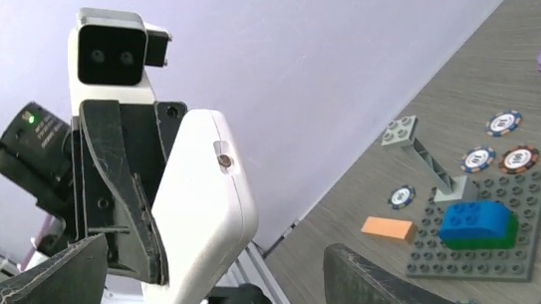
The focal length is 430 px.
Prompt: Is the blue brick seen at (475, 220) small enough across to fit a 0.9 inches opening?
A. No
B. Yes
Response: A

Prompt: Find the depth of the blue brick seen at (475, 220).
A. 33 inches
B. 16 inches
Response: B

